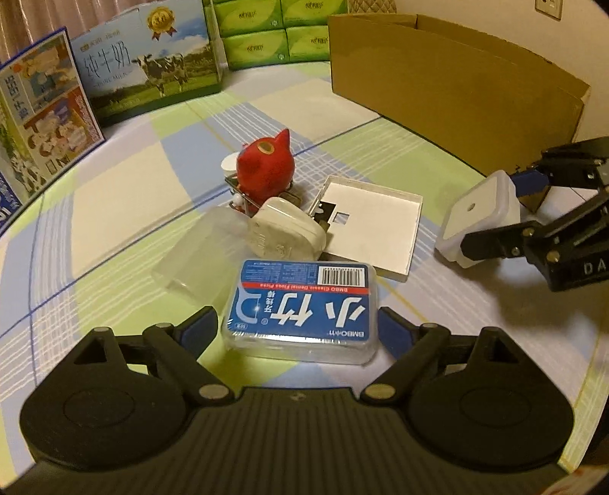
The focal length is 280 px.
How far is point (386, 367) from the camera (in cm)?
15.0
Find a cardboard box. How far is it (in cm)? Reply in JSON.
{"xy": [485, 98], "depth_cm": 19.9}
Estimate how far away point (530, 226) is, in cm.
11.2
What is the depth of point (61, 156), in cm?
31.9
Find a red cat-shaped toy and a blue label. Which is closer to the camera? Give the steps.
Red cat-shaped toy: pixel (265, 165), depth ≈ 19.3 cm
Blue label: pixel (280, 298), depth ≈ 15.3 cm
Depths: 15.3 < 19.3
Answer: blue label
